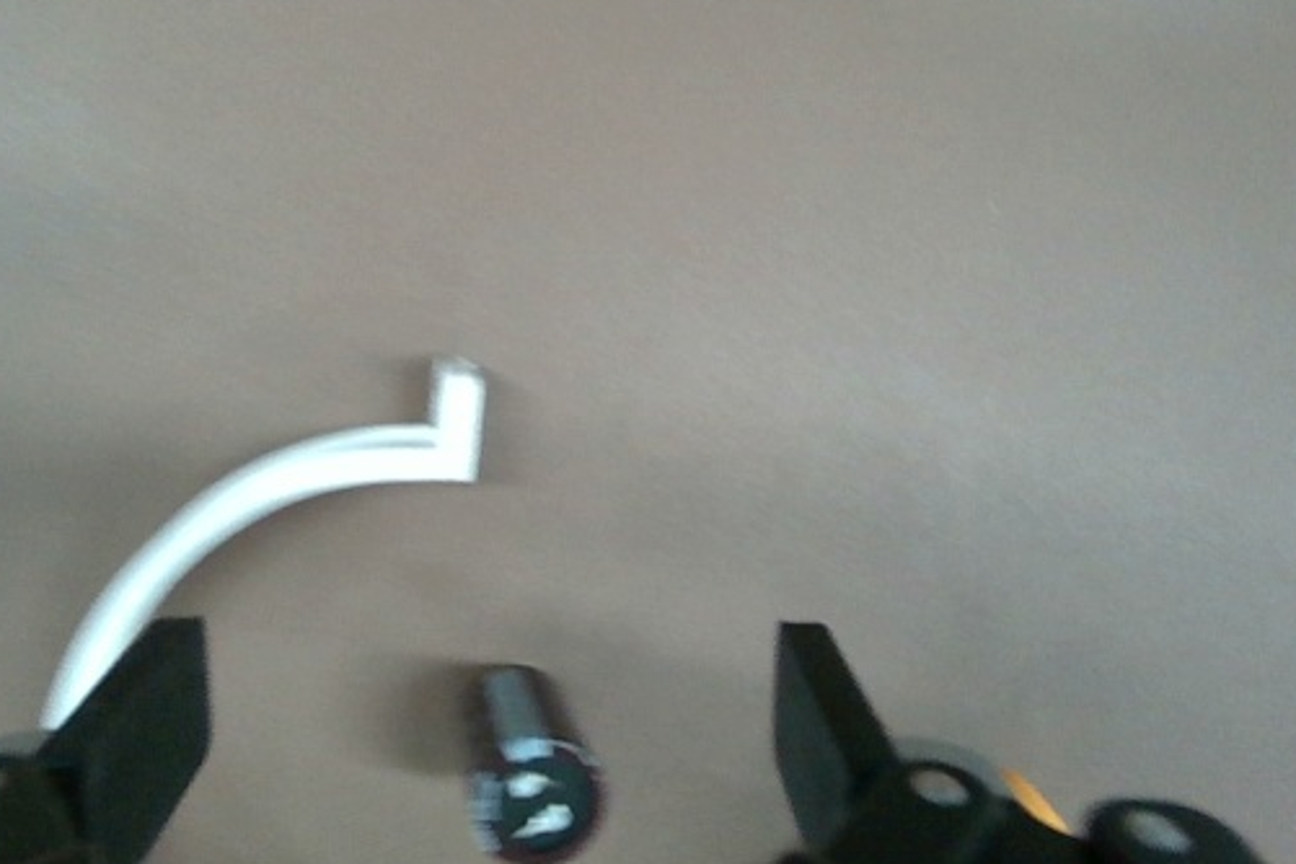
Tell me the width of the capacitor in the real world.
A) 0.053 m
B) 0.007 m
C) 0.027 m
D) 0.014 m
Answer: C) 0.027 m
